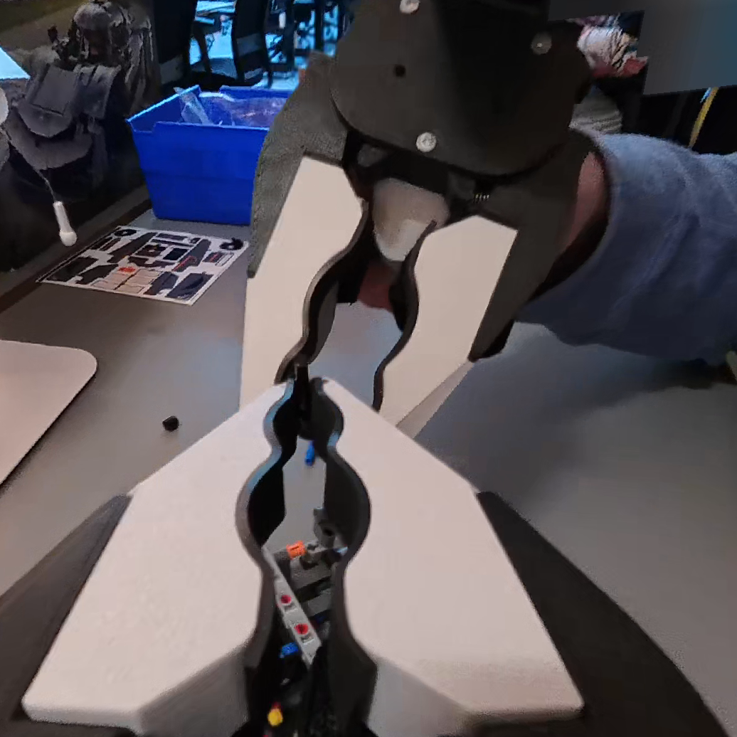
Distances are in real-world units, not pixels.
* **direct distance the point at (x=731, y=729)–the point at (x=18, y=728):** 27.6 cm
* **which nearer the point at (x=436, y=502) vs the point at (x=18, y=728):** the point at (x=18, y=728)
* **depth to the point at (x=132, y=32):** 70.6 cm
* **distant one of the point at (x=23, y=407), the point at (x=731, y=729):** the point at (x=23, y=407)
